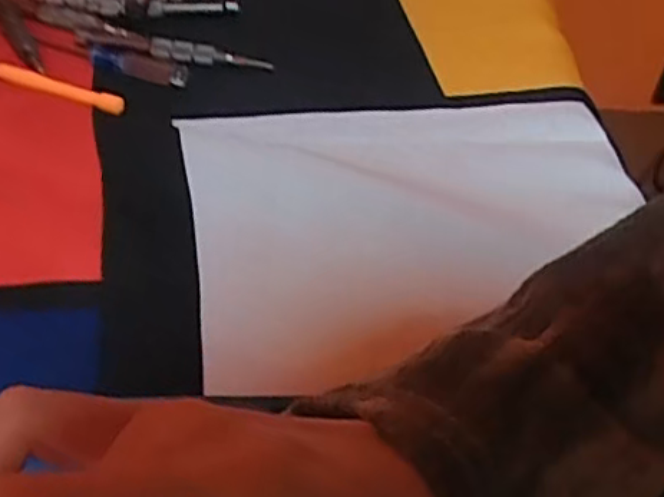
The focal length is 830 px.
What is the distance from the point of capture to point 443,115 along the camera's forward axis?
0.406 m

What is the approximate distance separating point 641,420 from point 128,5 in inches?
13.21

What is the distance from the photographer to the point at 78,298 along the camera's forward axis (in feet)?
1.021

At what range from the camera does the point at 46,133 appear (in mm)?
370

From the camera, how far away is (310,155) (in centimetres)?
36.9

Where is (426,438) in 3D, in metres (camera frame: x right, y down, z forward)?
(0.023, 0.046, 0.202)

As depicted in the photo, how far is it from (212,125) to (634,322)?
0.210 metres

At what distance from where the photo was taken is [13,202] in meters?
0.344

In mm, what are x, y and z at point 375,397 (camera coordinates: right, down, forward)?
(11, 39, 217)

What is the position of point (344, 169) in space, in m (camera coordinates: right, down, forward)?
(0.006, -0.035, 0.365)

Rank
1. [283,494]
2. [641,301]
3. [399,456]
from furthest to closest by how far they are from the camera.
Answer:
[641,301] > [399,456] > [283,494]

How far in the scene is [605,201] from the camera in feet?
1.214

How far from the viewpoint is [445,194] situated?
35.7 cm

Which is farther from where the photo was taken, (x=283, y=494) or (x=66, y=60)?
(x=66, y=60)

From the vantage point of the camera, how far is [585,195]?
374 mm

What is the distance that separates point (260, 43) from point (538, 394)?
0.989ft

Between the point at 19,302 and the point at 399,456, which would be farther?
the point at 19,302

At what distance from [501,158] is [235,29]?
175 millimetres

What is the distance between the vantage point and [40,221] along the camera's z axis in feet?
1.105

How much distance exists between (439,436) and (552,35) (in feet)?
1.150

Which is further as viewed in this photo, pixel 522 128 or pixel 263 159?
pixel 522 128

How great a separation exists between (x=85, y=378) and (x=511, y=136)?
0.224m

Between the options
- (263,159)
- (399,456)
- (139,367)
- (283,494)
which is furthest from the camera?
(263,159)
